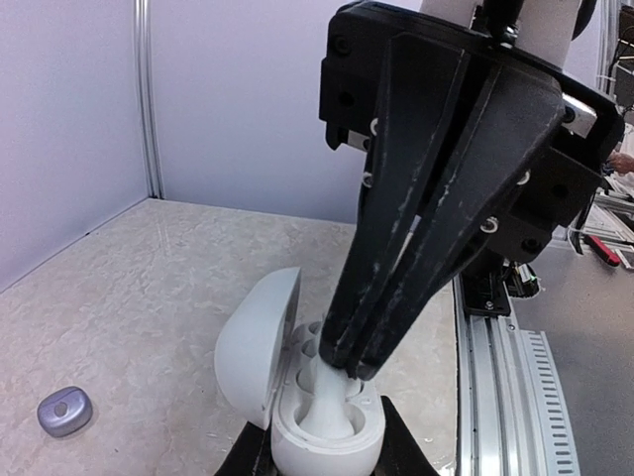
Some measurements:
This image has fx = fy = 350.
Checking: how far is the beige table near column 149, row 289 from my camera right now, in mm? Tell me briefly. Maybe 477 millimetres.
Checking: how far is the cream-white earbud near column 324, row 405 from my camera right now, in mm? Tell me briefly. Maybe 63 millimetres.
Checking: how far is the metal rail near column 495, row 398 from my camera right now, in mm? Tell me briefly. Maybe 310 millimetres.
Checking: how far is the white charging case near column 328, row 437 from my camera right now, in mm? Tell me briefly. Maybe 59 millimetres.
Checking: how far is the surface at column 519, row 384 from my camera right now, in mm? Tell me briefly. Maybe 322 millimetres.
